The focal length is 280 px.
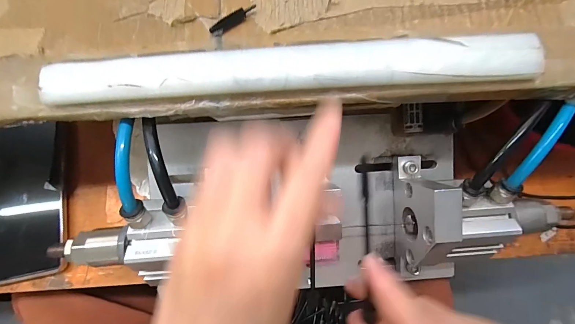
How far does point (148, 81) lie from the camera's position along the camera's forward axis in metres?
0.163

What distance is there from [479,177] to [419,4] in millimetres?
122

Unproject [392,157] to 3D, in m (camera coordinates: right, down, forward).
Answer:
(0.095, -0.004, 0.257)

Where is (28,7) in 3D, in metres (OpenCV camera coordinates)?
(-0.175, -0.104, 0.190)

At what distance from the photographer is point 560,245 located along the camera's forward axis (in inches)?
11.33

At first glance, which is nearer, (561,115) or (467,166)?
(561,115)

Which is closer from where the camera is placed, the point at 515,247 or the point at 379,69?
the point at 379,69

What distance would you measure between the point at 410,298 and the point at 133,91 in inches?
7.39

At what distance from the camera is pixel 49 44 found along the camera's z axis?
0.184 metres

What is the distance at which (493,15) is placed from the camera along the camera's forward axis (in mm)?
180

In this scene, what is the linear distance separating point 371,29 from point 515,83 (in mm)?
92

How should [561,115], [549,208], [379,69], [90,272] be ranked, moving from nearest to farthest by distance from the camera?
1. [379,69]
2. [561,115]
3. [549,208]
4. [90,272]

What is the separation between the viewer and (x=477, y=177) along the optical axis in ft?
0.630

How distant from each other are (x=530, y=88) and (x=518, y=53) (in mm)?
25

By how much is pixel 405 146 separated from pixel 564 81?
111mm

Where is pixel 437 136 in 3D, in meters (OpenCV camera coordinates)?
(0.138, -0.024, 0.258)

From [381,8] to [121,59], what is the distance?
16.5 cm

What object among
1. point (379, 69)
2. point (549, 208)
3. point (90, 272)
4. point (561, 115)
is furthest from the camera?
point (90, 272)

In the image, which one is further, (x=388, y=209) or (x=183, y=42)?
(x=388, y=209)

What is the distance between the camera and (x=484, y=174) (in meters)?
0.188

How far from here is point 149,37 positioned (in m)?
0.184

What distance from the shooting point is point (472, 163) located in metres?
0.305

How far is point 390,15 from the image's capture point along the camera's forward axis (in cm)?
18.3
